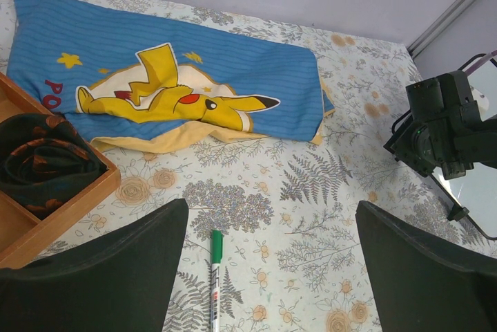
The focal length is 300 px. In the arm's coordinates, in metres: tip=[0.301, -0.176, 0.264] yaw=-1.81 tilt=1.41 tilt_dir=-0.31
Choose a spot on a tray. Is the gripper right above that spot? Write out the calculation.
Tray: pixel (87, 198)
Going straight down, the gripper lands at: (191, 282)
Error right in the image: about -0.125 m
Error up in the image: about 0.070 m
Image right, in the arm's axes = (cos(yaw), sin(yaw)) = (cos(-1.81), sin(-1.81)) = (-0.237, -0.972)
Image up, in the arm's axes = (-sin(yaw), cos(yaw)) = (0.972, -0.237)
Move = error right * image right + error up * image up = -0.125 * (-0.237, -0.972) + 0.070 * (0.972, -0.237) = (0.098, 0.105) m
Target = tip + move = (0.301, -0.176) + (0.098, 0.105) = (0.399, -0.071) m
Length of the move = sqrt(0.098^2 + 0.105^2) = 0.144 m
Lined up (within 0.02 m)? 0.144 >= 0.02, so no
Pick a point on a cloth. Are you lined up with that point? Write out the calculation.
Cloth: pixel (190, 76)
Going straight down, the gripper lands at: (191, 282)
Error right in the image: about -0.048 m
Error up in the image: about 0.300 m
Image right, in the arm's axes = (cos(yaw), sin(yaw)) = (cos(-1.81), sin(-1.81)) = (-0.237, -0.972)
Image up, in the arm's axes = (-sin(yaw), cos(yaw)) = (0.972, -0.237)
Move = error right * image right + error up * image up = -0.048 * (-0.237, -0.972) + 0.300 * (0.972, -0.237) = (0.303, -0.024) m
Target = tip + move = (0.301, -0.176) + (0.303, -0.024) = (0.604, -0.200) m
Length of the move = sqrt(0.303^2 + (-0.024)^2) = 0.304 m
Lined up (within 0.02 m)? 0.304 >= 0.02, so no
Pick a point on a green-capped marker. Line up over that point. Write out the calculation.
Green-capped marker: pixel (216, 277)
Going straight down, the gripper lands at: (191, 282)
Error right in the image: about 0.028 m
Error up in the image: about 0.007 m
Image right, in the arm's axes = (cos(yaw), sin(yaw)) = (cos(-1.81), sin(-1.81)) = (-0.237, -0.972)
Image up, in the arm's axes = (-sin(yaw), cos(yaw)) = (0.972, -0.237)
Move = error right * image right + error up * image up = 0.028 * (-0.237, -0.972) + 0.007 * (0.972, -0.237) = (0.000, -0.029) m
Target = tip + move = (0.301, -0.176) + (0.000, -0.029) = (0.301, -0.205) m
Length of the move = sqrt(0.000^2 + (-0.029)^2) = 0.029 m
Lined up to begin with (within 0.02 m)? 0.029 >= 0.02, so no
